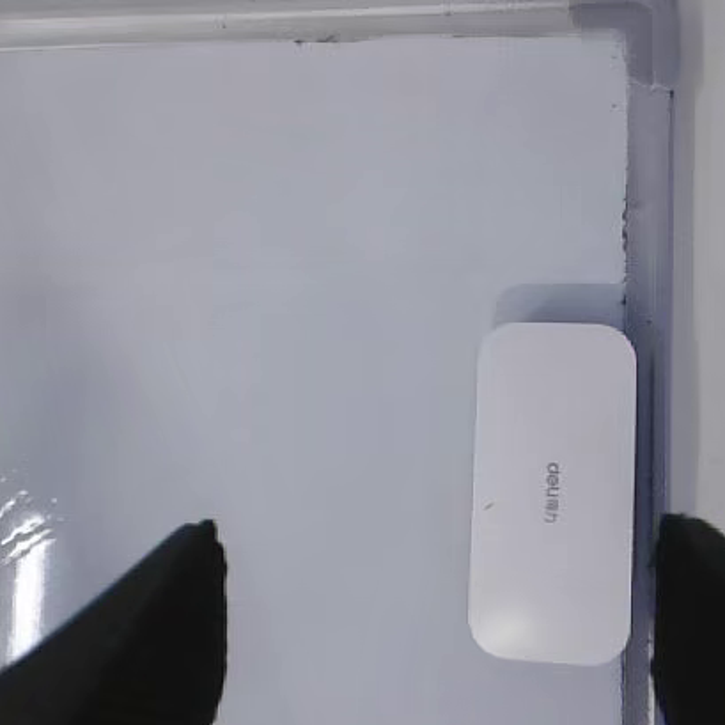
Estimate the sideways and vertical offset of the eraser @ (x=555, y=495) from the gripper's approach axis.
Right by 49 mm, down by 98 mm.
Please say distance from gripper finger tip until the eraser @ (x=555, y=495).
213 mm.
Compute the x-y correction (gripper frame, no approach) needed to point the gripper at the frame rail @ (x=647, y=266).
Right by 93 mm, down by 28 mm.
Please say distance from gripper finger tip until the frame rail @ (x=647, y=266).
266 mm.
